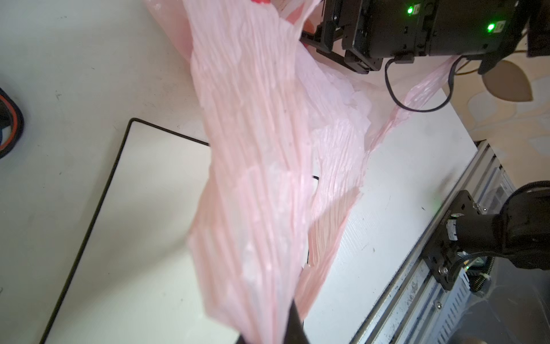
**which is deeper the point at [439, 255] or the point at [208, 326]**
point at [439, 255]

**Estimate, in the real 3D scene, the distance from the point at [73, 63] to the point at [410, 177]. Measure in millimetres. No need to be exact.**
499

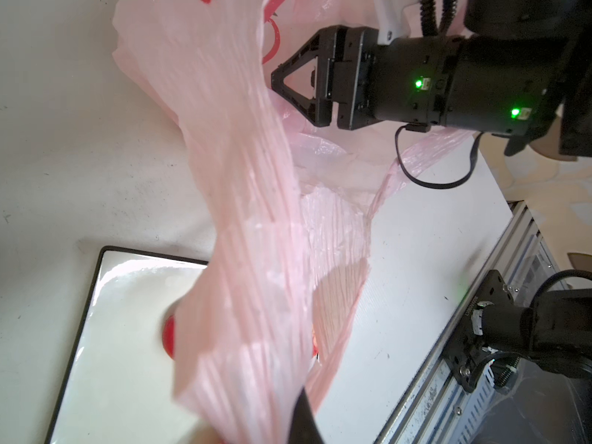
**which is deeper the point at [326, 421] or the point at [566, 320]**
point at [566, 320]

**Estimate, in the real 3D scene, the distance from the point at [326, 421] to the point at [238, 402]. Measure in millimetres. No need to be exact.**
269

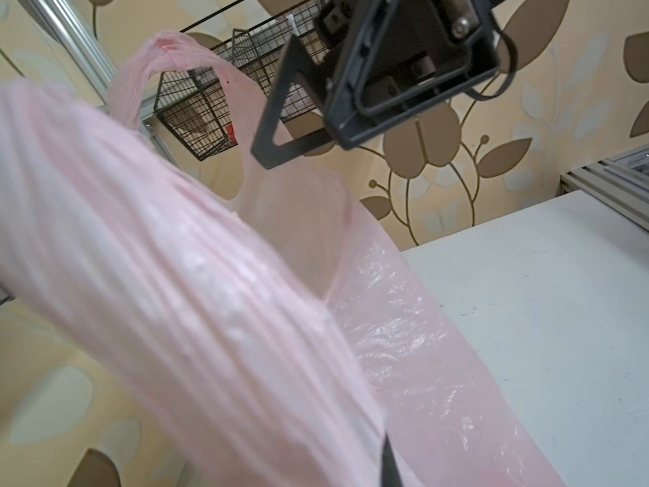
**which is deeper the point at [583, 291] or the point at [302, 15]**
point at [302, 15]

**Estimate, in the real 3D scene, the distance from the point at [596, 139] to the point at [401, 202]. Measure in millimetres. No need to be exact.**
396

